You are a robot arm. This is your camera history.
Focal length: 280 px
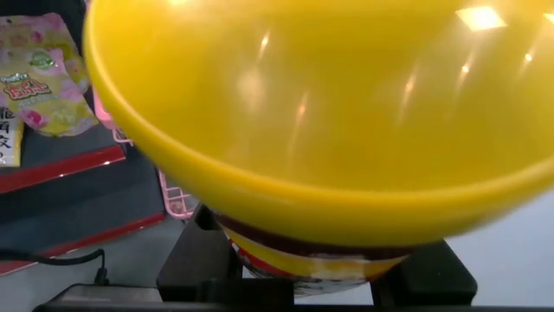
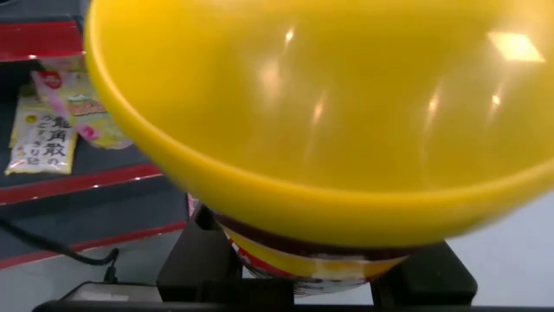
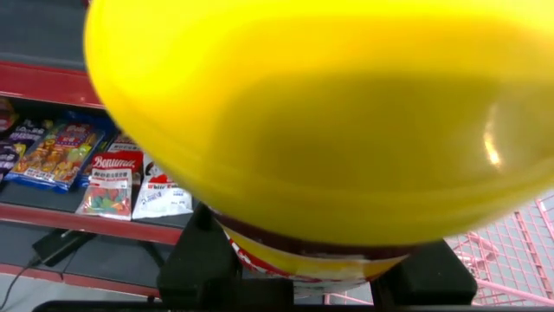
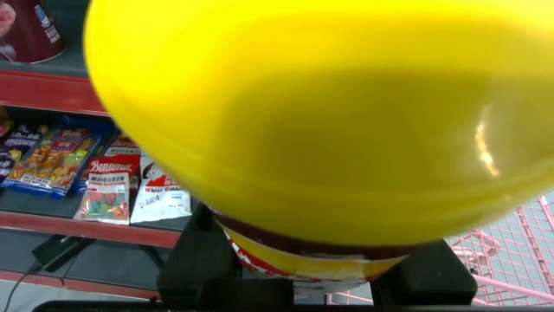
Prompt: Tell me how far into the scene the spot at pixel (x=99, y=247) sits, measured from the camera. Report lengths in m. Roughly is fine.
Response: Approx. 1.02 meters.

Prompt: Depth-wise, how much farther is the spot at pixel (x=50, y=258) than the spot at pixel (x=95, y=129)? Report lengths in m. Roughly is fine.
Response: Approx. 0.17 meters.

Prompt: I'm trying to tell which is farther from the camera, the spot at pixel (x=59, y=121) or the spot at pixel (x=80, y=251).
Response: The spot at pixel (x=80, y=251).

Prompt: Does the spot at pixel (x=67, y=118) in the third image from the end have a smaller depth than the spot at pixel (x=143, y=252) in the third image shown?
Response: Yes.

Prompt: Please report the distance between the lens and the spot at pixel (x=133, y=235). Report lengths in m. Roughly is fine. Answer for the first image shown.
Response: Approx. 1.07 meters.

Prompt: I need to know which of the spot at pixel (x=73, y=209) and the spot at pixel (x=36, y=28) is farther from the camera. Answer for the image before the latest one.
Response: The spot at pixel (x=73, y=209).

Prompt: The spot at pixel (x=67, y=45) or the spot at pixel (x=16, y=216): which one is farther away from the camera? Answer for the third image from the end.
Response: The spot at pixel (x=16, y=216).

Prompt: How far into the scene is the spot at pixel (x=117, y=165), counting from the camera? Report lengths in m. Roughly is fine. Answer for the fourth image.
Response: Approx. 0.70 meters.

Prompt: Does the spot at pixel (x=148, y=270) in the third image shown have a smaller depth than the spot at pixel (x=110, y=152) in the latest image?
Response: No.

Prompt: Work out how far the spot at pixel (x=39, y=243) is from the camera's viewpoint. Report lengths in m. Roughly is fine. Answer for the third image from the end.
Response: Approx. 0.98 meters.

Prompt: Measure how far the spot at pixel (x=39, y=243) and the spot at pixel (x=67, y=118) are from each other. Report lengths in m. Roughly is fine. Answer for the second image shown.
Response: Approx. 0.63 meters.

